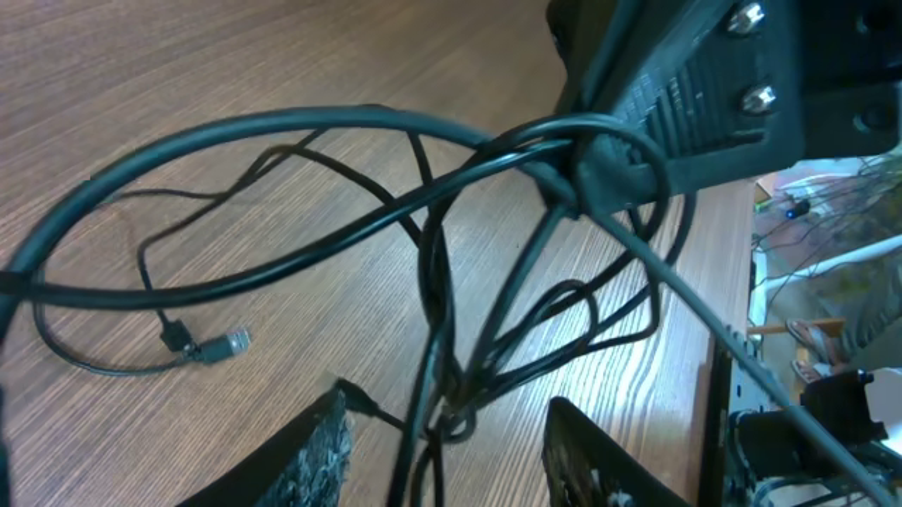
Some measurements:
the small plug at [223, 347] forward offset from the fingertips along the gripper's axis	17.4 cm
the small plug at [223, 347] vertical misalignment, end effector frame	11.6 cm down
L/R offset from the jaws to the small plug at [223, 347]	15.2 cm left
